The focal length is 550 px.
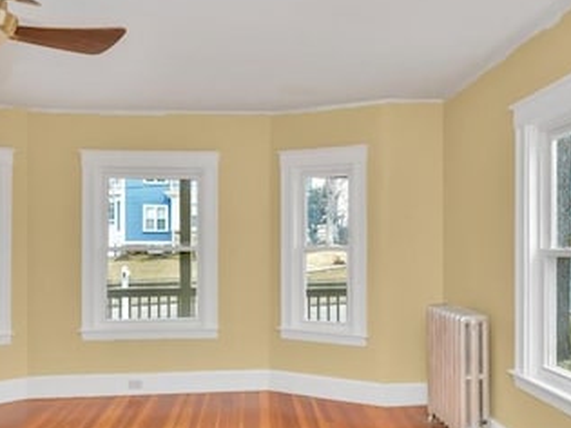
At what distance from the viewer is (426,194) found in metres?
4.68

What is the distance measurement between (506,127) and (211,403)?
3197 millimetres

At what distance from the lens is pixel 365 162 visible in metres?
4.76

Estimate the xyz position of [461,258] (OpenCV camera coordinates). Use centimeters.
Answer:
(137, 36, 424)

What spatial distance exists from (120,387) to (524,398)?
3489 millimetres

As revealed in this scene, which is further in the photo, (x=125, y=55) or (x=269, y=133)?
(x=269, y=133)

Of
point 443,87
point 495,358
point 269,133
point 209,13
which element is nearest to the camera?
point 209,13

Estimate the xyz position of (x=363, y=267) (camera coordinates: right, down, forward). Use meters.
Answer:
(0.68, 0.47, 4.71)

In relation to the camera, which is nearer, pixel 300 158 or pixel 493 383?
pixel 493 383

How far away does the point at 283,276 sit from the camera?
5012mm

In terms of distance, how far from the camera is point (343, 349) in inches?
187

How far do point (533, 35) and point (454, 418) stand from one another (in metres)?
2.42

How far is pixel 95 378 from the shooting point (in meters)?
4.95

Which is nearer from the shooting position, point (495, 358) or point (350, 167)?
point (495, 358)

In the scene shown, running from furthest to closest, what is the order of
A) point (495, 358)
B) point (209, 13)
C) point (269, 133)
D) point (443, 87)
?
point (269, 133)
point (443, 87)
point (495, 358)
point (209, 13)

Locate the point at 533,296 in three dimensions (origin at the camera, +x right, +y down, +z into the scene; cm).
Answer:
(147, 49, 318)

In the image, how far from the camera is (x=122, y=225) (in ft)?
17.0

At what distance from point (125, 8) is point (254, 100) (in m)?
1.89

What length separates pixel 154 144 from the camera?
5183 millimetres

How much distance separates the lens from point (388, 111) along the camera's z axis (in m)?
4.74

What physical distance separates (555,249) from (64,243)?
4.02 m

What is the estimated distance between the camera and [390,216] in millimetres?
4669

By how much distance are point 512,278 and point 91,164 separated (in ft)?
12.1
